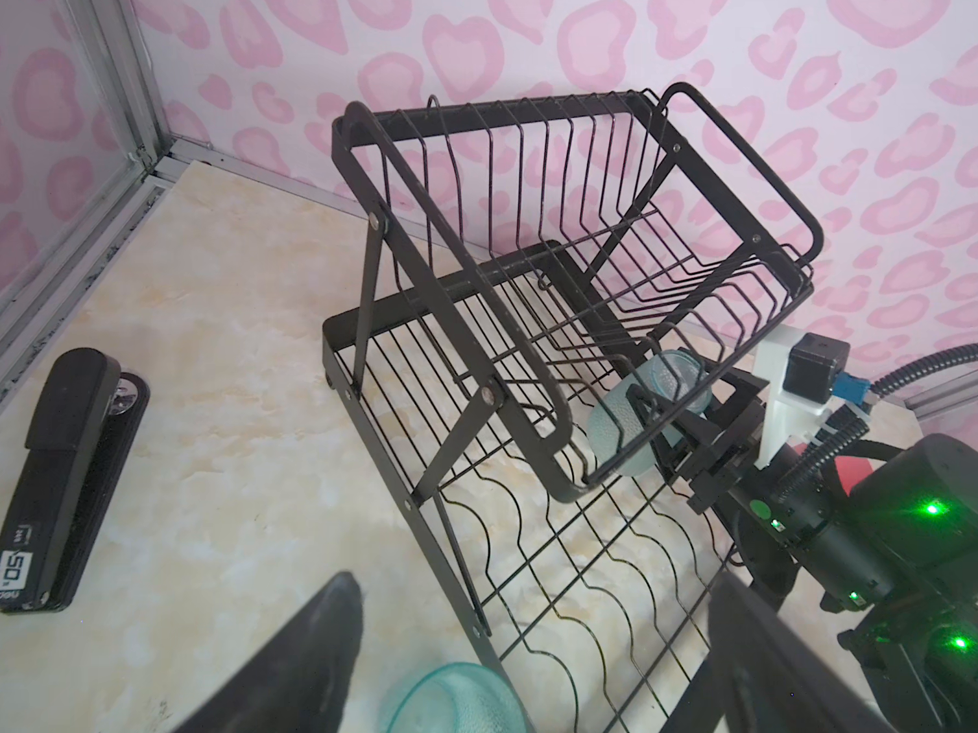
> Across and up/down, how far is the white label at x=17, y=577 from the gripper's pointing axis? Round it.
Go 29 cm to the left and 13 cm down.
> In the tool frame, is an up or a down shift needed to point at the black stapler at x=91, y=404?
You'd move down.
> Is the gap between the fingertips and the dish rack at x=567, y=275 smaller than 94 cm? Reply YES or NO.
YES.
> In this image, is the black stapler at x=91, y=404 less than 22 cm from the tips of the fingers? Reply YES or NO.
NO.
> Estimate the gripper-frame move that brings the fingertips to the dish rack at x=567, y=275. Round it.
The hand-frame displacement from the fingertips to the dish rack at x=567, y=275 is 5 cm to the right, 7 cm down and 43 cm forward.
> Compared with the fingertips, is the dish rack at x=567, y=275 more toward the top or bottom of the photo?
The dish rack at x=567, y=275 is closer to the top edge than the fingertips.
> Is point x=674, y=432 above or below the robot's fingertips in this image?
In the image, point x=674, y=432 is above the robot's fingertips.
